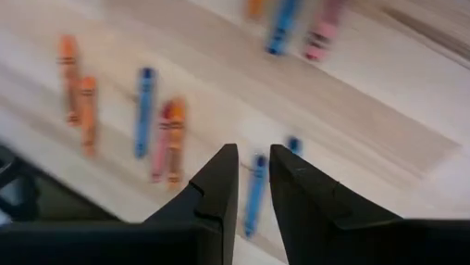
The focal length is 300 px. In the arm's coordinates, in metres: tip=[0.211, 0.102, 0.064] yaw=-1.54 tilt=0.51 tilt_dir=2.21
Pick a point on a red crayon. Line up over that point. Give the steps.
Red crayon: at (322, 33)
Spot straight below the gripper: (306, 72)
Offset right in the picture ~ 0.005 m
Offset up in the picture ~ 0.023 m
Picture right, in the arm's axes = (cos(yaw), sin(yaw)) = (cos(-1.54), sin(-1.54)) = (0.031, -1.000)
Picture up, in the arm's axes = (-sin(yaw), cos(yaw)) = (1.000, 0.031)
Move = offset right * picture right + offset up * picture up = 0.005 * (0.031, -1.000) + 0.023 * (1.000, 0.031) = (0.023, -0.004) m
Target = tip + move = (0.211, 0.102) + (0.023, -0.004) = (0.234, 0.098) m
Distance to move = sqrt(0.023**2 + (-0.004)**2) = 0.023 m
Lined up before moving (within 0.02 m)? 0.023 >= 0.02, so no
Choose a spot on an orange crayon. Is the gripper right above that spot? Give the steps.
Orange crayon: at (88, 116)
Spot straight below the gripper: (306, 72)
Offset right in the picture ~ -0.173 m
Offset up in the picture ~ -0.080 m
Picture right, in the arm's axes = (cos(yaw), sin(yaw)) = (cos(-1.54), sin(-1.54)) = (0.031, -1.000)
Picture up, in the arm's axes = (-sin(yaw), cos(yaw)) = (1.000, 0.031)
Move = offset right * picture right + offset up * picture up = -0.173 * (0.031, -1.000) + (-0.080) * (1.000, 0.031) = (-0.085, 0.171) m
Target = tip + move = (0.211, 0.102) + (-0.085, 0.171) = (0.126, 0.273) m
Distance to move = sqrt((-0.085)**2 + 0.171**2) = 0.191 m
Lined up (within 0.02 m)? 0.191 >= 0.02, so no
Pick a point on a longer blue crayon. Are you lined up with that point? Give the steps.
Longer blue crayon: at (147, 73)
Spot straight below the gripper: (306, 72)
Offset right in the picture ~ -0.104 m
Offset up in the picture ~ -0.024 m
Picture right, in the arm's axes = (cos(yaw), sin(yaw)) = (cos(-1.54), sin(-1.54)) = (0.031, -1.000)
Picture up, in the arm's axes = (-sin(yaw), cos(yaw)) = (1.000, 0.031)
Move = offset right * picture right + offset up * picture up = -0.104 * (0.031, -1.000) + (-0.024) * (1.000, 0.031) = (-0.027, 0.103) m
Target = tip + move = (0.211, 0.102) + (-0.027, 0.103) = (0.184, 0.205) m
Distance to move = sqrt((-0.027)**2 + 0.103**2) = 0.106 m
Lined up (within 0.02 m)? 0.106 >= 0.02, so no
